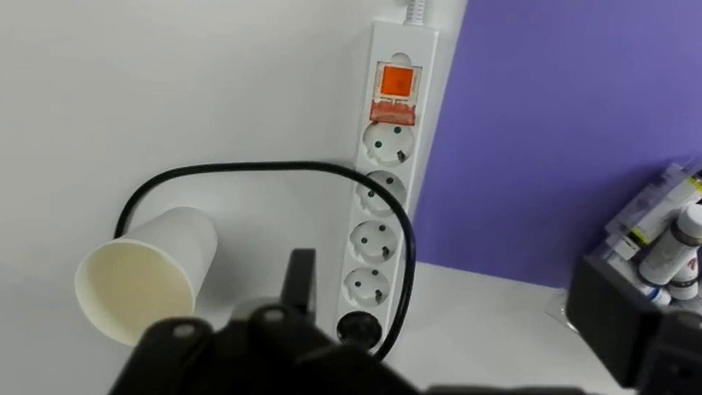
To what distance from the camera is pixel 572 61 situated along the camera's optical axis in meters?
0.411

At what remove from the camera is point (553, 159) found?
437mm

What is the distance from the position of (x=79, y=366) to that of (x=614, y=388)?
0.542 meters

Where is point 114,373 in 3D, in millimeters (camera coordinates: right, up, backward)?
(-246, -184, -540)

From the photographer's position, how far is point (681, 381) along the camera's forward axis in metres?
0.090

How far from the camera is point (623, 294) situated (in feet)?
0.436

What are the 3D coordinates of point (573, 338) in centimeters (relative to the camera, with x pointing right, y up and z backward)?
(21.0, -13.4, -49.3)

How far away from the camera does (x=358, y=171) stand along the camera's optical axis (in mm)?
426

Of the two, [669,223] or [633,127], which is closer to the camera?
[669,223]

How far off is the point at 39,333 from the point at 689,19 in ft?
2.113

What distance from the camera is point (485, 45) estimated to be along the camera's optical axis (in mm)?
412

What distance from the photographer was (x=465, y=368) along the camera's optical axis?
513 millimetres

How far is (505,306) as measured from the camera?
1.597 ft

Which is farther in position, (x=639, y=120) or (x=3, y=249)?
(x=3, y=249)

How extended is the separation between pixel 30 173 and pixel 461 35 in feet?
1.290

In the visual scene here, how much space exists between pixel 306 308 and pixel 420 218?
1.119ft

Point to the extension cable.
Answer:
[390,168]

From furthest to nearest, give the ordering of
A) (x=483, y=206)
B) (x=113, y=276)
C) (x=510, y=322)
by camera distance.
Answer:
1. (x=510, y=322)
2. (x=483, y=206)
3. (x=113, y=276)
